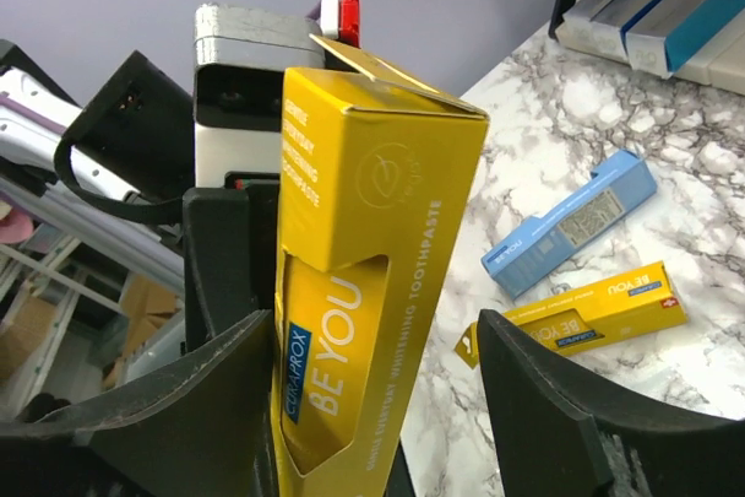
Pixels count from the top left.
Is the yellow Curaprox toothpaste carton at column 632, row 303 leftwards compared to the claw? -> no
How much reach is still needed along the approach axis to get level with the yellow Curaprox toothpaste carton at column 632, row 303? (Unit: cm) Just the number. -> 11.0
